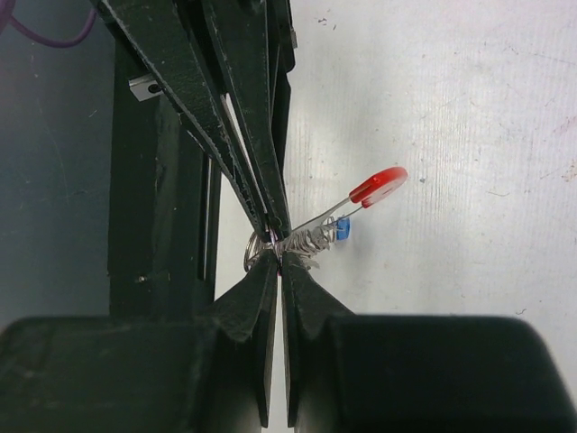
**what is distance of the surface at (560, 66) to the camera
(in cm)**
32

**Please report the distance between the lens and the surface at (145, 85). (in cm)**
16

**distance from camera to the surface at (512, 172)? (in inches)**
13

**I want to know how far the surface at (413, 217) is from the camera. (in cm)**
36

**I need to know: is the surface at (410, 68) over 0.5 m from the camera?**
no

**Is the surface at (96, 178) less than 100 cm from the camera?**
yes

